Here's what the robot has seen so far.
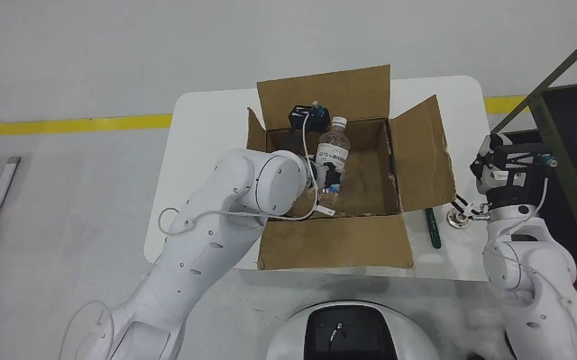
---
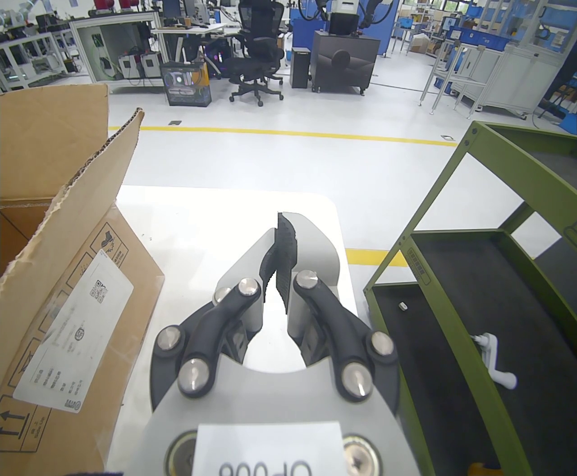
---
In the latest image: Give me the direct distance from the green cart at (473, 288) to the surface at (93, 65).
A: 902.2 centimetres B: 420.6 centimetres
B
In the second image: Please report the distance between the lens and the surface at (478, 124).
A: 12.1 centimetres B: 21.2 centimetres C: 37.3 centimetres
C
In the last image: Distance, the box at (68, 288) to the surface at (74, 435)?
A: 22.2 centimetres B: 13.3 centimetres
B
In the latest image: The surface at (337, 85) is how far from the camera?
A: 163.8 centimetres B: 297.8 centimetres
B
